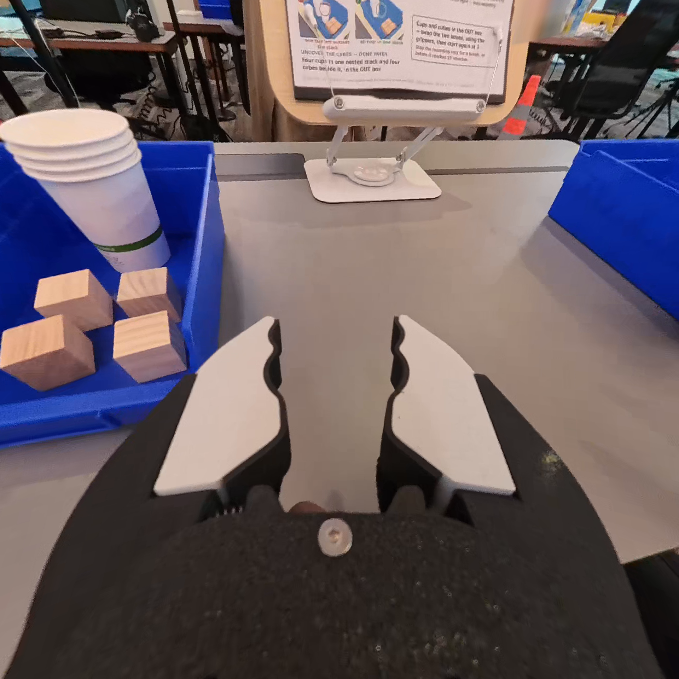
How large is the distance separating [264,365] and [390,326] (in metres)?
0.223

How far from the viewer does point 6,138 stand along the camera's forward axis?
8.40 inches

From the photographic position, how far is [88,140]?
222 millimetres

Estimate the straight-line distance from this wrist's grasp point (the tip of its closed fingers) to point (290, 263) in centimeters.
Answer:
23.8

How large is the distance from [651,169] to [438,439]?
663mm

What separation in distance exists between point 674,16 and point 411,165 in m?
2.790

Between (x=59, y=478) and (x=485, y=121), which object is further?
(x=485, y=121)

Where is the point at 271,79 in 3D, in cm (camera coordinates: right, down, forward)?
(-7.8, -30.0, 32.9)

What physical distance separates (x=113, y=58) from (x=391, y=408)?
2.642m

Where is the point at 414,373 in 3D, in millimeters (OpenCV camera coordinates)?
(24, 11, 91)

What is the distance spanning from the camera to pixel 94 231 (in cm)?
27.4

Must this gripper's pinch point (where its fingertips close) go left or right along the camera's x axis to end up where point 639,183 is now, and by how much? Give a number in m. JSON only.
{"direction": "right", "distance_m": 0.357}

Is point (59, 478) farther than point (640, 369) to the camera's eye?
No

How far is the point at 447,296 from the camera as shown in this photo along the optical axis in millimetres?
336

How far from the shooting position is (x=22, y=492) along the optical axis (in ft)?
0.623

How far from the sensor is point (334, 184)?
1.608 feet

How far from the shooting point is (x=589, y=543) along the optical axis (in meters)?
0.052

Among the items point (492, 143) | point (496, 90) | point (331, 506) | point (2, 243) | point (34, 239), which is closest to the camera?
point (331, 506)

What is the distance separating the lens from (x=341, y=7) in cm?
31.6

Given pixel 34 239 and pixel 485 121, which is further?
pixel 485 121

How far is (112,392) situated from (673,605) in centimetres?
55.4

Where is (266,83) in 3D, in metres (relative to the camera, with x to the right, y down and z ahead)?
(-0.325, -1.135, 1.263)

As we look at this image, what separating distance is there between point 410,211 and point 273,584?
19.46 inches

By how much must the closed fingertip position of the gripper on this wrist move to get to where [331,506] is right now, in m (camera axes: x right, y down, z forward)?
(-0.004, 0.124, 0.052)

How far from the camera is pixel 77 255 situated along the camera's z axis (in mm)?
336

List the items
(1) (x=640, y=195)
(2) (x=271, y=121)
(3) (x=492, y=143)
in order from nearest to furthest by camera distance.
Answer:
(1) (x=640, y=195), (3) (x=492, y=143), (2) (x=271, y=121)

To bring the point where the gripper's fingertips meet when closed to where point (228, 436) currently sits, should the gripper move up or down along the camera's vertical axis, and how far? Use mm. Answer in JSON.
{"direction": "down", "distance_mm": 34}
